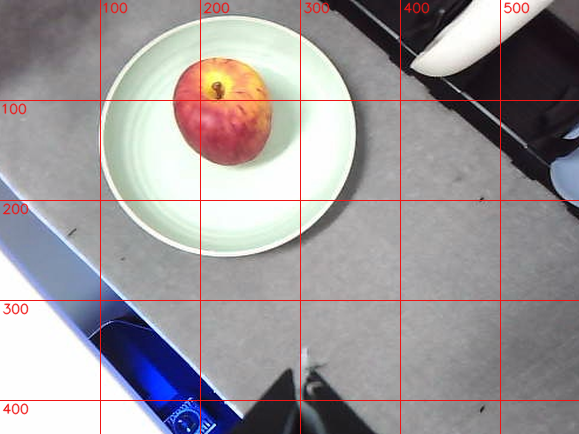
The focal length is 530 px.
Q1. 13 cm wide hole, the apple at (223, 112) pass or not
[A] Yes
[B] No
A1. [A] Yes

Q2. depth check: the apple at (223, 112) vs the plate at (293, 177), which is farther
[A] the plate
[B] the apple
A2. [A] the plate

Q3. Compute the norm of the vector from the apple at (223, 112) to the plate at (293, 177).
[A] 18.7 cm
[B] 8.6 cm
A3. [B] 8.6 cm

